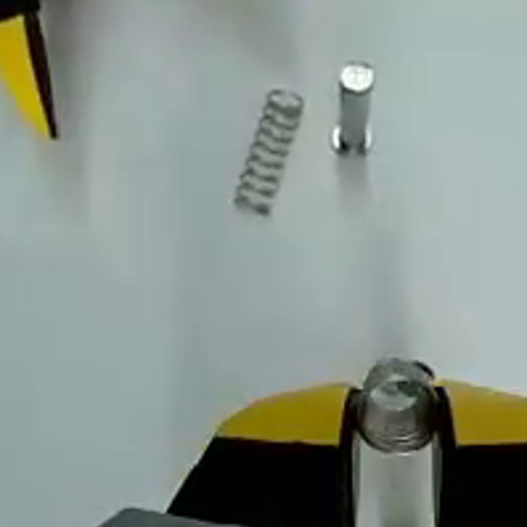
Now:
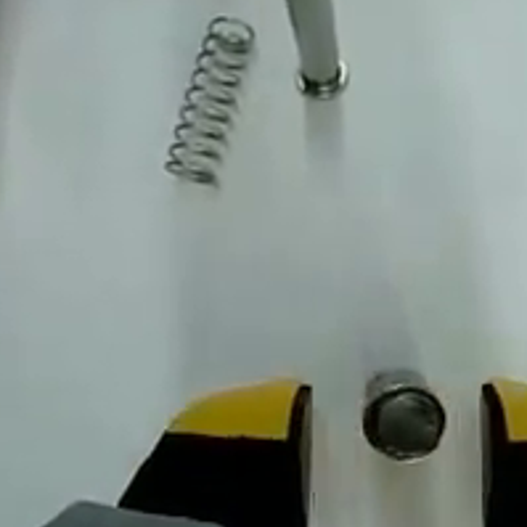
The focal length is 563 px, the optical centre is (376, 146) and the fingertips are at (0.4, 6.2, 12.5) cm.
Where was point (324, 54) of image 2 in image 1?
[358, 125]
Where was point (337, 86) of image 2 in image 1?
[365, 149]
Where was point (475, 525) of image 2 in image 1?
[431, 526]
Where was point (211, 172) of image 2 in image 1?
[267, 207]
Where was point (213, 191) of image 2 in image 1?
[267, 222]
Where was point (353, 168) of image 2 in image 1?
[374, 213]
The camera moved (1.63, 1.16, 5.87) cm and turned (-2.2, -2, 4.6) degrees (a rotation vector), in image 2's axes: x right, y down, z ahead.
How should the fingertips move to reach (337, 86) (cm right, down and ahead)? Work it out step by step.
In image 1: (365, 149)
Lens distortion: small
With the camera's turn undone = (365, 149) rotated by (2.2, 2, -4.6) degrees = (384, 127)
Parallax in x = 384 - 337 = 47 px
Pixels from centre = 384 - 376 = 8 px
Depth = (focal length * move right - pixels from centre * move ahead) / parallax = (563 * 1.63 - 8 * 5.87) / 47 = (917.69 - 46.96) / 47 = 870.73 / 47 = 18.5 cm
Right of the camera = (x - centre x) * depth / focal length = (337 - 376) * 18.5 / 563 = -1.3 cm
Down from the camera = (y - centre y) * depth / focal length = (86 - 146) * 18.5 / 563 = -2.0 cm
From the fingertips = (right, down, depth) - fingertips = (-1.3, -2.0, 18.5) - (0.4, 6.2, 12.5) = (-1.7, -8.2, 6.0) cm
If I closed now, would that point be between the fingertips? no
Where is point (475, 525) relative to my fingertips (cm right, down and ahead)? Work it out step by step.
In image 1: (431, 526)
Lens distortion: too large to triangulate
Estimated depth ~ 13.2 cm
Right of the camera ~ 2.8 cm
Down from the camera ~ 10.8 cm
From the fingertips = (right, down, depth) - fingertips = (2.8, 10.8, 13.2) - (0.4, 6.2, 12.5) = (2.4, 4.6, 0.7) cm
If I closed now, would that point be between the fingertips? no
